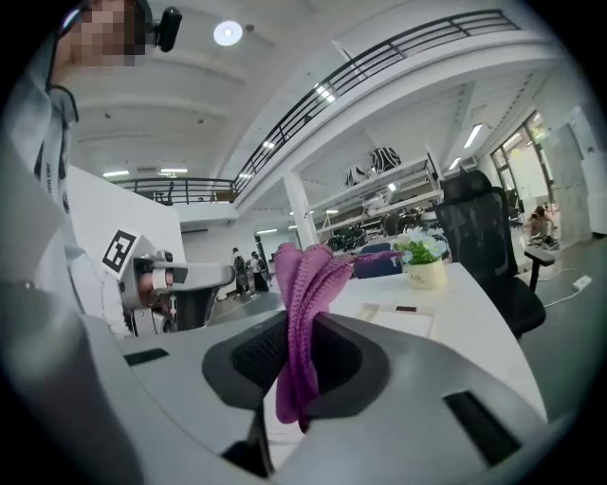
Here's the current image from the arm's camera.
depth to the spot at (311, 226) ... 248.8 centimeters
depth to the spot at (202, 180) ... 366.3 centimeters
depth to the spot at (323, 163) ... 298.2 centimeters
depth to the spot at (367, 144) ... 247.3 centimeters
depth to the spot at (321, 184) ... 408.3 centimeters
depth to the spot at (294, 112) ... 243.0 centimeters
